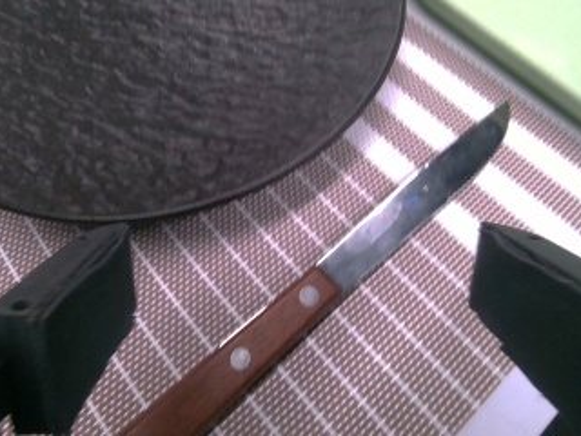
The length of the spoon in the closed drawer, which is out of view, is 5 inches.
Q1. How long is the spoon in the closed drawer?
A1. The spoon in the closed drawer is 5 inches long.

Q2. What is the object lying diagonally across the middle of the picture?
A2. A knife

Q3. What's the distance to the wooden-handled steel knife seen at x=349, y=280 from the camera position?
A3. approximately 0.134 m

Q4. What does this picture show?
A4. It shows a wooden-handled knife on a striped, patterned surface beside a dark round plate-like object, seen between two gripper fingers.

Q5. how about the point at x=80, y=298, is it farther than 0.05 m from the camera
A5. yes

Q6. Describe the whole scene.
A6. A knife with a brown wooden handle and a shiny metal blade lies diagonally on a patterned, striped surface. A dark, textured round object is at the upper left, and part of a pale green object shows in the top right corner. Two dark gripper fingers reach in from the left and right edges.

